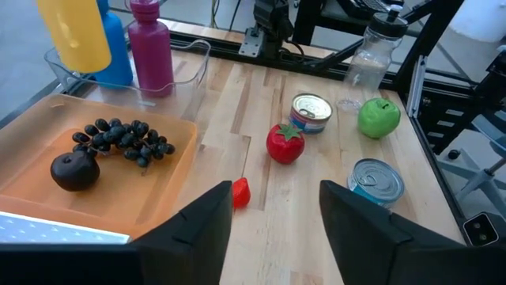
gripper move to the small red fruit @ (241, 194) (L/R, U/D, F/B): 31 millimeters left; 137 millimeters down; 226 millimeters forward.
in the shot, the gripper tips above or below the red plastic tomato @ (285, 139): Below.
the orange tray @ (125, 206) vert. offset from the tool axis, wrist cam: 152 millimeters down.
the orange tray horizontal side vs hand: Left.
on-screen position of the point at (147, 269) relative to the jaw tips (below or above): Below.
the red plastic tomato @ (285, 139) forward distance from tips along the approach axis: 303 millimeters.
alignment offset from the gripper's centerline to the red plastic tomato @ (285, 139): 39 millimeters right; 81 millimeters down.
